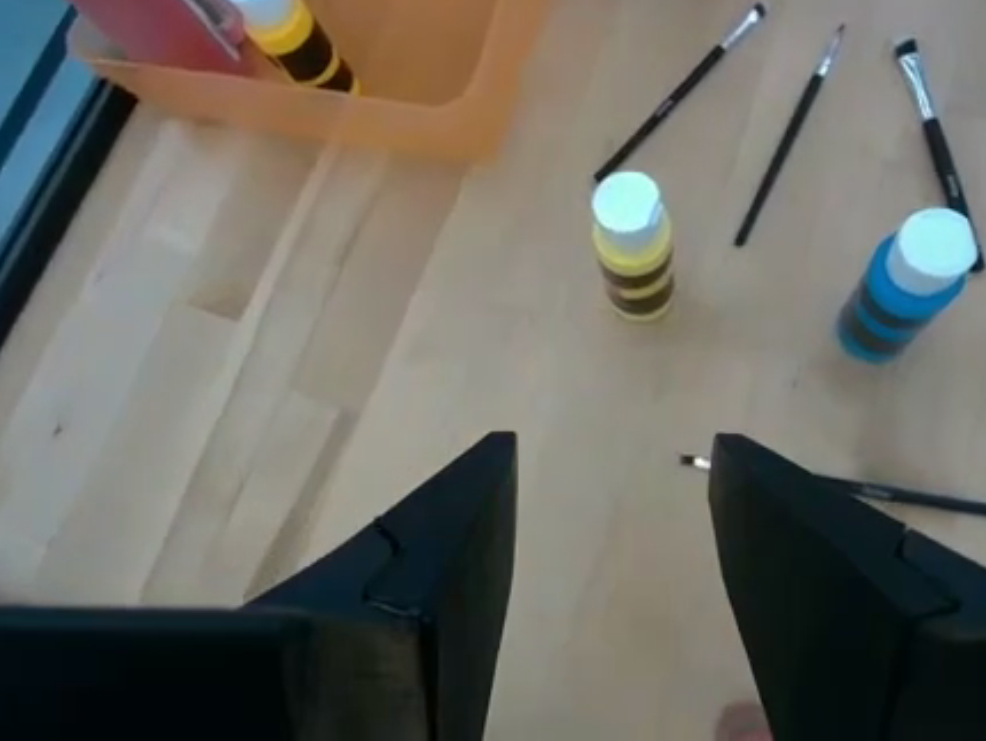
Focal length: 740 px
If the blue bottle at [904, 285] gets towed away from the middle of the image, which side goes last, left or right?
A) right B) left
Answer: B
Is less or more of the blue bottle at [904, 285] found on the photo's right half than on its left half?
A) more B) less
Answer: A
